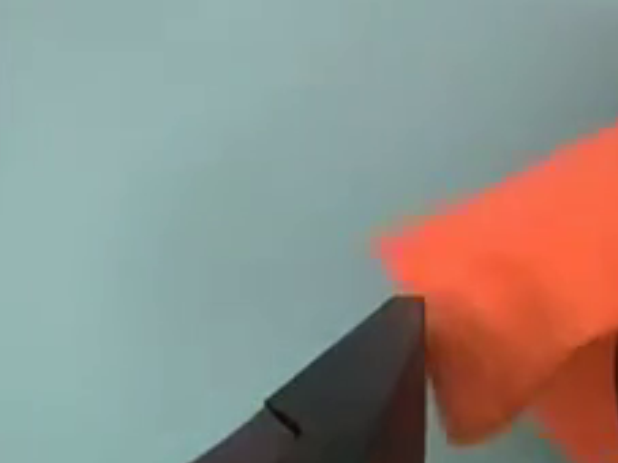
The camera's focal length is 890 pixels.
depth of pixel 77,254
18.4 cm
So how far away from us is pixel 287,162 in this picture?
18.9 cm
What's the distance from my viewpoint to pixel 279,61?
20.5 cm
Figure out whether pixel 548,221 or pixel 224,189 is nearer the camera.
Pixel 548,221
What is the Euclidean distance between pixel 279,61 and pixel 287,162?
2.9 cm
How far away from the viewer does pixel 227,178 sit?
18.9 cm
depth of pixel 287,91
19.9 cm
